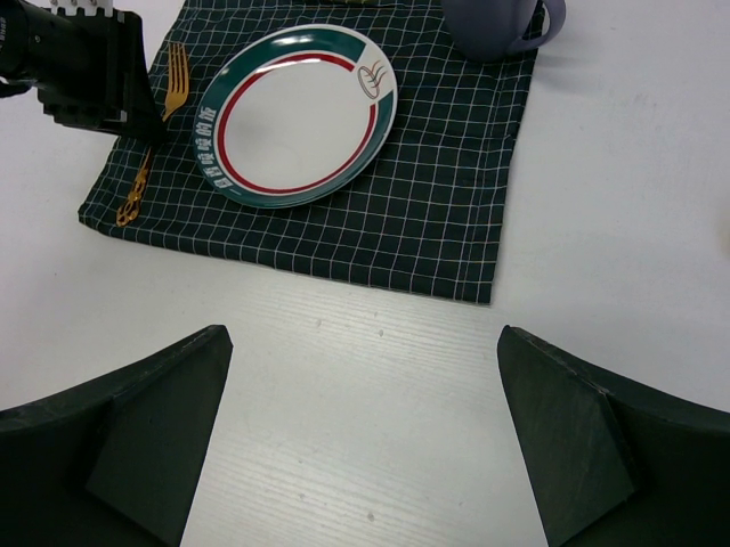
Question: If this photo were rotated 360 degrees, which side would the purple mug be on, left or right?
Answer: right

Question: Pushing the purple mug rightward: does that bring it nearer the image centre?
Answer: no

